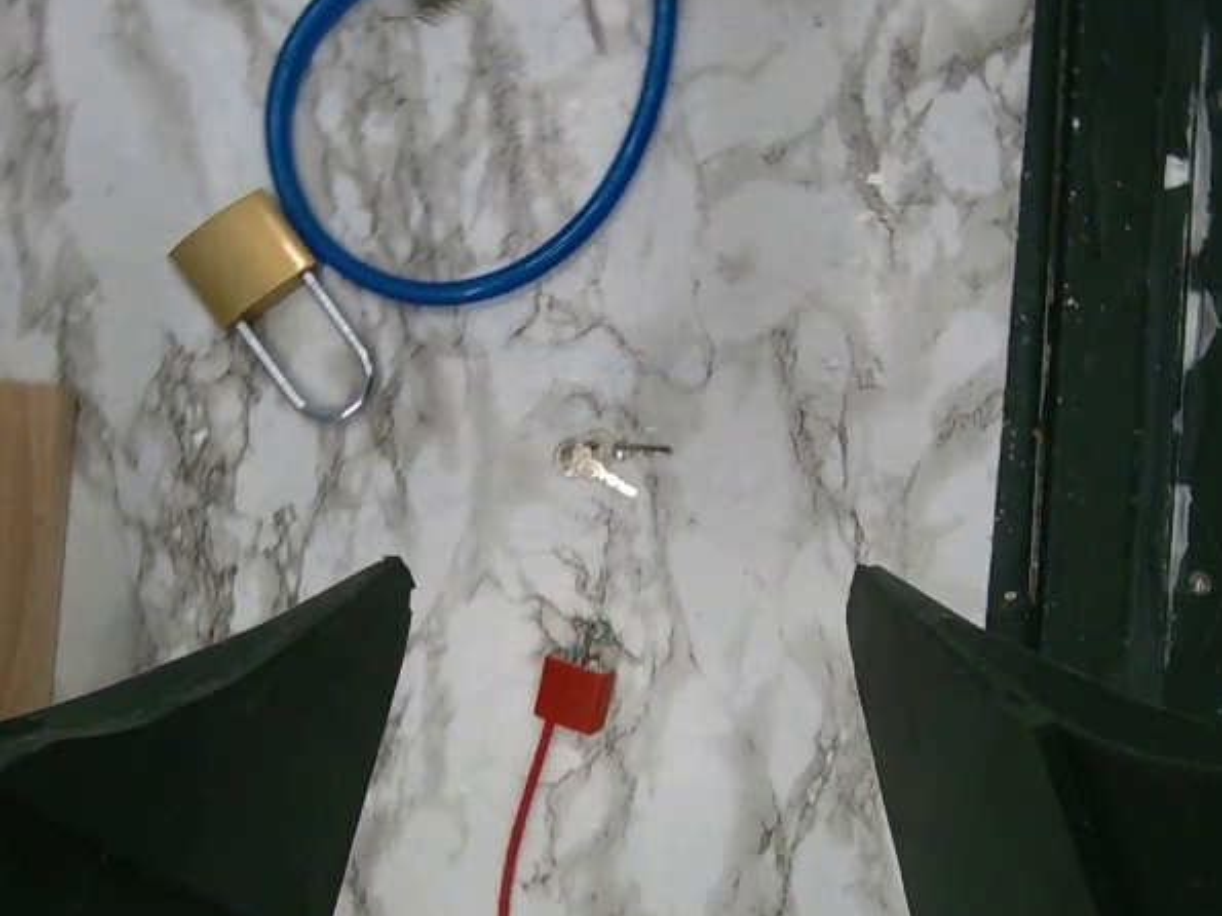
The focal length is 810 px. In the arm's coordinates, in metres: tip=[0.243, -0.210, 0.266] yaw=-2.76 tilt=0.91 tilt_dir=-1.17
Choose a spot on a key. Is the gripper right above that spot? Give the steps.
Key: pixel (578, 461)
Going straight down, the gripper lands at: (664, 542)
Offset right in the image ≈ -0.043 m
Offset up in the image ≈ 0.041 m
Image right, in the arm's axes = (cos(yaw), sin(yaw)) = (cos(-2.76), sin(-2.76)) = (-0.928, -0.372)
Image up, in the arm's axes = (-sin(yaw), cos(yaw)) = (0.372, -0.928)
Move = offset right × image right + offset up × image up = -0.043 × (-0.928, -0.372) + 0.041 × (0.372, -0.928) = (0.055, -0.022) m
Target = tip + move = (0.243, -0.210) + (0.055, -0.022) = (0.298, -0.232) m
Length of the move = √(0.055² + (-0.022)²) = 0.059 m
Lined up (within 0.02 m)? 0.059 ≥ 0.02, so no
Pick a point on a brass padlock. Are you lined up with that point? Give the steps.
Brass padlock: pixel (243, 259)
Going straight down, the gripper lands at: (664, 542)
Offset right in the image ≈ -0.200 m
Offset up in the image ≈ 0.137 m
Image right, in the arm's axes = (cos(yaw), sin(yaw)) = (cos(-2.76), sin(-2.76)) = (-0.928, -0.372)
Image up, in the arm's axes = (-sin(yaw), cos(yaw)) = (0.372, -0.928)
Move = offset right × image right + offset up × image up = -0.200 × (-0.928, -0.372) + 0.137 × (0.372, -0.928) = (0.237, -0.053) m
Target = tip + move = (0.243, -0.210) + (0.237, -0.053) = (0.480, -0.263) m
Length of the move = √(0.237² + (-0.053)²) = 0.243 m
Lined up (within 0.02 m)? 0.243 ≥ 0.02, so no
